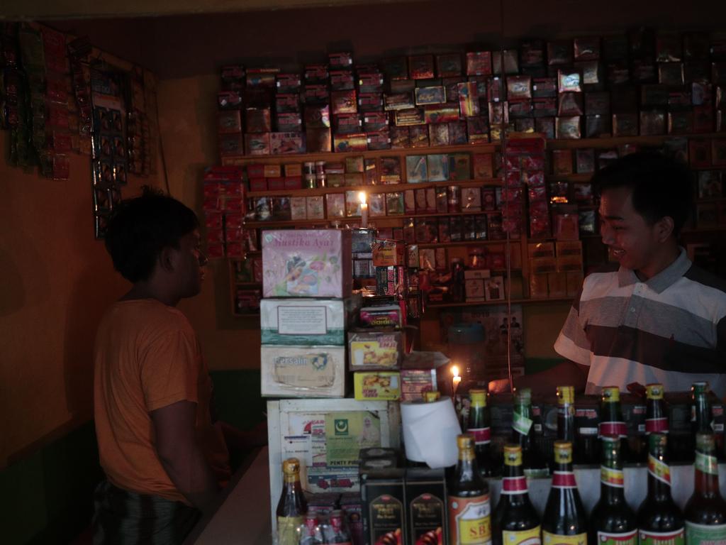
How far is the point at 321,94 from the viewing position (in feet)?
17.3

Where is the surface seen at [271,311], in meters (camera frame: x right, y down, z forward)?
(-0.22, 0.09, 1.70)

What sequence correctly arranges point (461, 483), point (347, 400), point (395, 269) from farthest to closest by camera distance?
point (395, 269) > point (347, 400) > point (461, 483)

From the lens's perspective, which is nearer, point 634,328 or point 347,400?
point 347,400

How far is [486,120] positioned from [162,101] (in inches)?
98.0

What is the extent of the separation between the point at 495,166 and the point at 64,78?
2.99m

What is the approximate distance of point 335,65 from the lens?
5270mm

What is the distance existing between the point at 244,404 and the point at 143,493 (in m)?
3.12

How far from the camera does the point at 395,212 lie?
5.29 m

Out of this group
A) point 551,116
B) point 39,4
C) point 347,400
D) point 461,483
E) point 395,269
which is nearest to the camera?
point 461,483

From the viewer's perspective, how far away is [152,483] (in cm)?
238

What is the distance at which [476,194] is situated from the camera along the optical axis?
5277mm

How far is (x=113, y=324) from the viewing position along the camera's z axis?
2410 millimetres

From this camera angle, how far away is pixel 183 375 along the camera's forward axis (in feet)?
7.50

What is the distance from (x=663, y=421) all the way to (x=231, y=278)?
421cm

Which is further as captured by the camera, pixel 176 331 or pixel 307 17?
pixel 307 17

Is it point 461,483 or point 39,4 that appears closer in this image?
point 461,483

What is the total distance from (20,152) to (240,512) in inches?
89.6

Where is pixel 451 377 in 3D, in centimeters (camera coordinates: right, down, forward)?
(22, 25, 173)

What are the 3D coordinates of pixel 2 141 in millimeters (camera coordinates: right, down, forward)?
(-1689, -613, 3322)

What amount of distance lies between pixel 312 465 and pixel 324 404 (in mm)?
160

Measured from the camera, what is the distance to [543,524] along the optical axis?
141cm

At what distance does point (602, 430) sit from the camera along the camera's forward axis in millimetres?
1472
